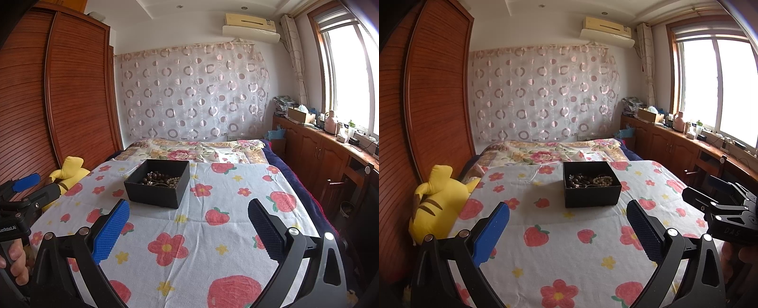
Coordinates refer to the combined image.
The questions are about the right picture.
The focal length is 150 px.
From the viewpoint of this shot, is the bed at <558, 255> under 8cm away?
nope
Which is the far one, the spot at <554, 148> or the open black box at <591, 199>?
spot at <554, 148>
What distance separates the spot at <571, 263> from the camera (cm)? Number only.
19.8
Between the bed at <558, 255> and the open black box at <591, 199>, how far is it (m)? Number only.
0.146
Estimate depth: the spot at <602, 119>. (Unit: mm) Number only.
2218
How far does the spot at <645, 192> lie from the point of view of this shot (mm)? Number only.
369
